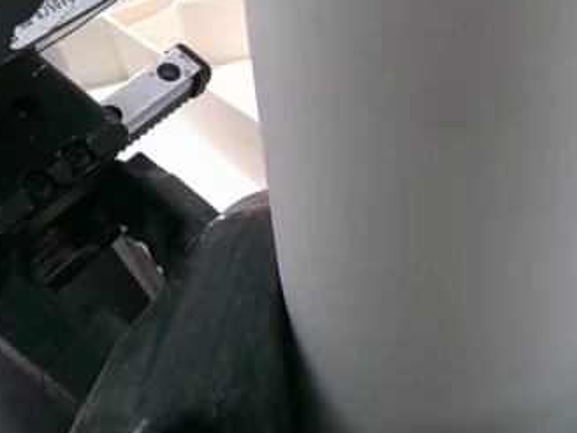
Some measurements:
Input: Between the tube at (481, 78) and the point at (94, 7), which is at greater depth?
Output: point at (94, 7)
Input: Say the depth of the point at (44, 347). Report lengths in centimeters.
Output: 15.2
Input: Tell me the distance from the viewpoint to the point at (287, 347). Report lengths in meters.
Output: 0.068
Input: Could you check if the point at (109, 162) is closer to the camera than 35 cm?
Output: yes
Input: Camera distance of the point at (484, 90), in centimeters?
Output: 4.9
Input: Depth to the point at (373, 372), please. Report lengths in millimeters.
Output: 62
